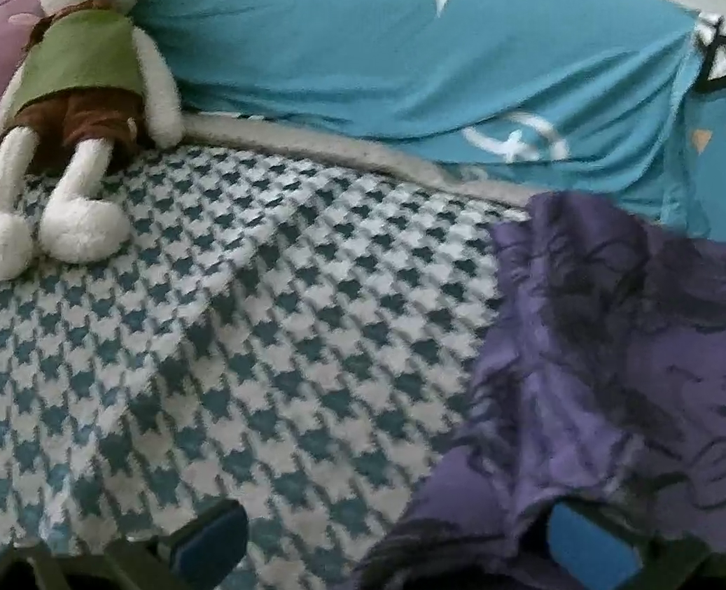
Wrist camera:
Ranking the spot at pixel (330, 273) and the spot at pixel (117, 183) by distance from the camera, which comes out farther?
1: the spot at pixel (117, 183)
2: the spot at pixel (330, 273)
1: the spot at pixel (117, 183)

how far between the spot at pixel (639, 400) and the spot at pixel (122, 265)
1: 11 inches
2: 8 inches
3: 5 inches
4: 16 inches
1: 11 inches

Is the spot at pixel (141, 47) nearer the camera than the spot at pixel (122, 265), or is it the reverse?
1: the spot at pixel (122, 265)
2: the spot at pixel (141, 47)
1: the spot at pixel (122, 265)

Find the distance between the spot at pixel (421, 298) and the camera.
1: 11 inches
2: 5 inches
1: 11 inches

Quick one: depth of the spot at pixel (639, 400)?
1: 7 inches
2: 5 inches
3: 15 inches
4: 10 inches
1: 7 inches

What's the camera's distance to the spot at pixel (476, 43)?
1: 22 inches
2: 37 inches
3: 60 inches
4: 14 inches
4: 14 inches

